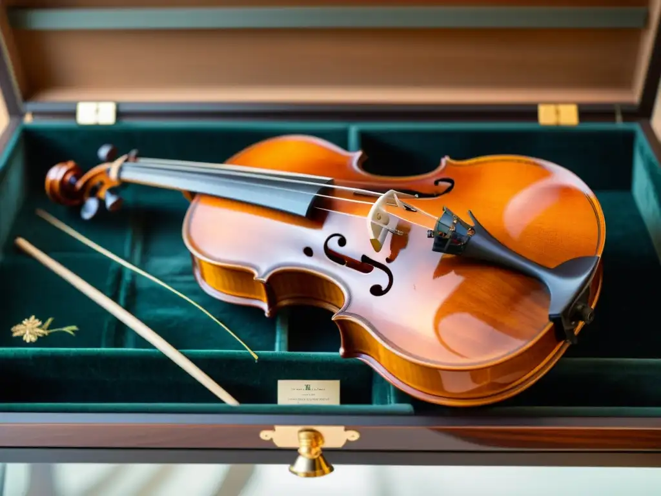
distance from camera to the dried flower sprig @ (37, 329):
0.836 m
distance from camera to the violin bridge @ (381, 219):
0.738 m
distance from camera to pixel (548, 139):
0.953 m
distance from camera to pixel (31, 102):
0.961 m
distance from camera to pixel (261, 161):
0.869 m
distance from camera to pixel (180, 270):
0.902 m
